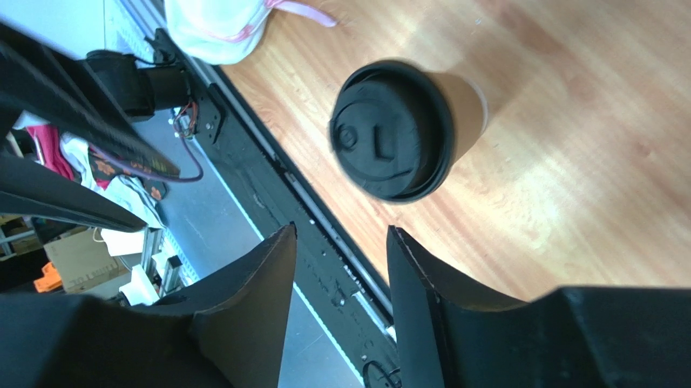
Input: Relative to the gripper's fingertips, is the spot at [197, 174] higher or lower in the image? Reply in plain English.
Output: In the image, the spot at [197, 174] appears higher than the gripper's fingertips.
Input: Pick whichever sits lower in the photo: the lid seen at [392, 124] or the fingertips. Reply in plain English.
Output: The fingertips are lower in the photo.
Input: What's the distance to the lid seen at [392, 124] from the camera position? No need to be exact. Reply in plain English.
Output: 19 cm from the camera.
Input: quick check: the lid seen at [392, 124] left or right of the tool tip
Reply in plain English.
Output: Looks like right.
